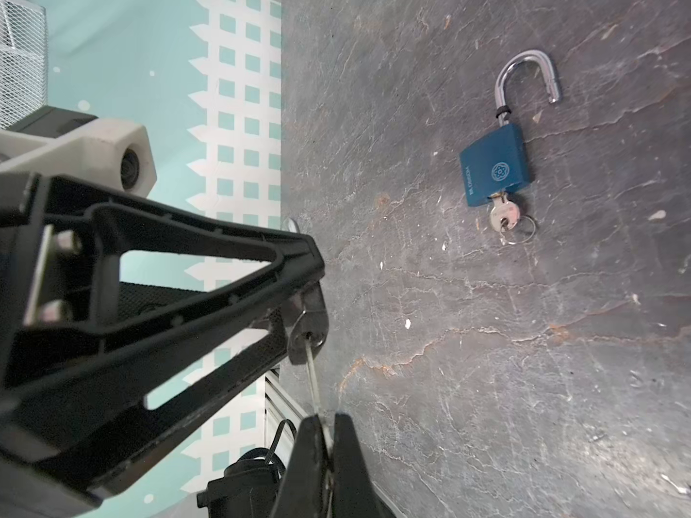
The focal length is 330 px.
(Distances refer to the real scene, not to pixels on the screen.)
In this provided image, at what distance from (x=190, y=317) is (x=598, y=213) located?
0.608 ft

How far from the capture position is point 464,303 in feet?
0.76

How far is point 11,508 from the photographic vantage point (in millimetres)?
69

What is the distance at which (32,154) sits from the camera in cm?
11.1

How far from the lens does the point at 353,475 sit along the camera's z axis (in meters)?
0.07

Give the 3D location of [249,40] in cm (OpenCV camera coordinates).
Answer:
(-19.6, -41.3, 64.1)

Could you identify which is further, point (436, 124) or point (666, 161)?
point (436, 124)

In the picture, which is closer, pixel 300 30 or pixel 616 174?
pixel 616 174

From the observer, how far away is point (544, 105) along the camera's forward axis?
0.19 m

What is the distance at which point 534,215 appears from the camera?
0.19 meters

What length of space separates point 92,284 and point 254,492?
28.4 cm

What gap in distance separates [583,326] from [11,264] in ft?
0.72

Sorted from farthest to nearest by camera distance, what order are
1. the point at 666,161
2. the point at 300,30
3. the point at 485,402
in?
the point at 300,30
the point at 485,402
the point at 666,161

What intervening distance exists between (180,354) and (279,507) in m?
0.04

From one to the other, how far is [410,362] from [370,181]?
0.17 meters

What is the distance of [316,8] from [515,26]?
1.164 feet

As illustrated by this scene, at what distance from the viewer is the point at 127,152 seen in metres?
0.14

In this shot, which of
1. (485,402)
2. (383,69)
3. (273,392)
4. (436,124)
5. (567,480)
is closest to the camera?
(567,480)

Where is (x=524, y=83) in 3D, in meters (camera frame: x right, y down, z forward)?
(0.105, -0.097, 0.196)

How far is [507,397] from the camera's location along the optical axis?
0.20 meters

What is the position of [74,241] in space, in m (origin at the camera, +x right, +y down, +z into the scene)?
(-0.069, -0.004, 0.079)

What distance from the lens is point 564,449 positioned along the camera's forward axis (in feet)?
0.58

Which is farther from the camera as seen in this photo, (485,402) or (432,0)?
(432,0)
